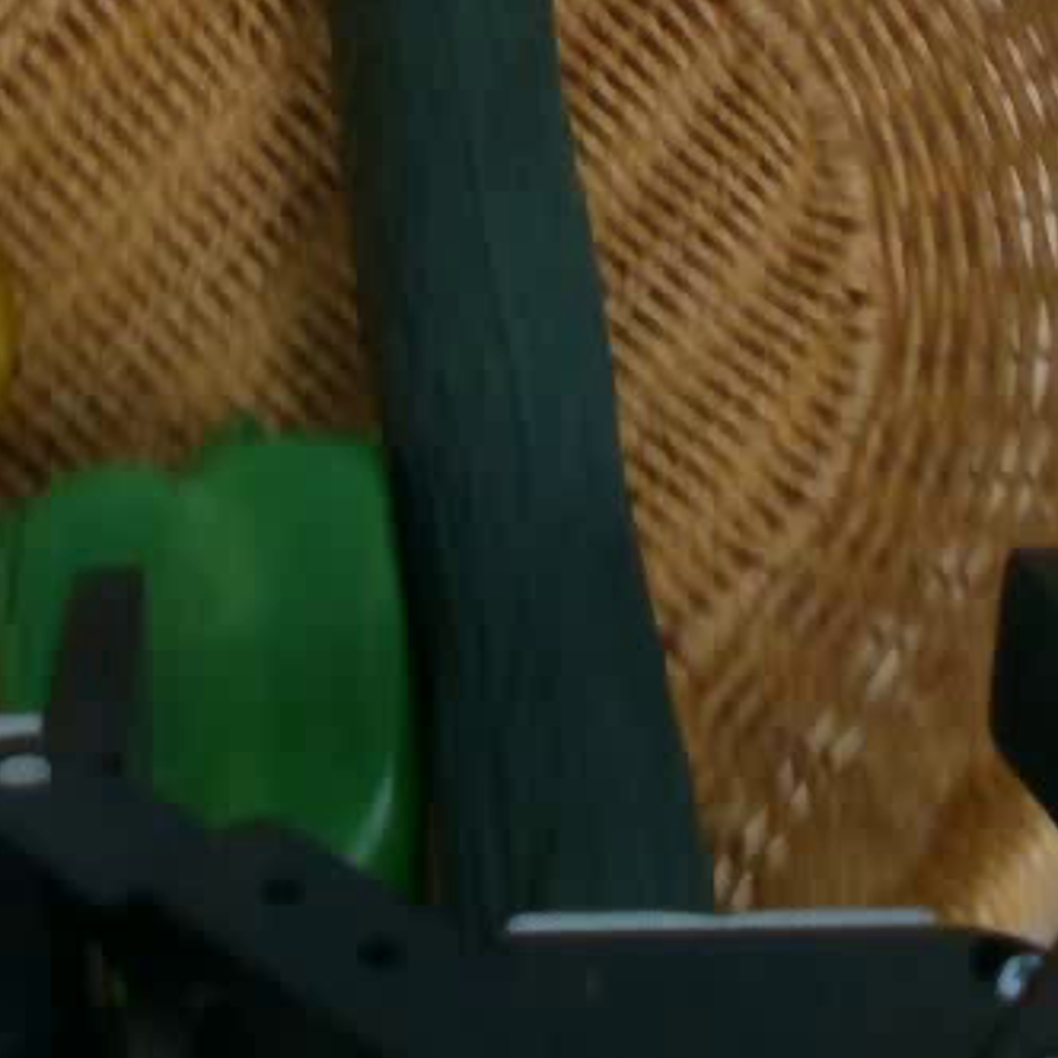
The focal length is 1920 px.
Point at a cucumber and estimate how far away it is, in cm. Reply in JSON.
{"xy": [562, 785], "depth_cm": 26.3}
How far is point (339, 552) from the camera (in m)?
0.27
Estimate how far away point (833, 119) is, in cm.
36.4
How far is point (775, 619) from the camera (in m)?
0.33
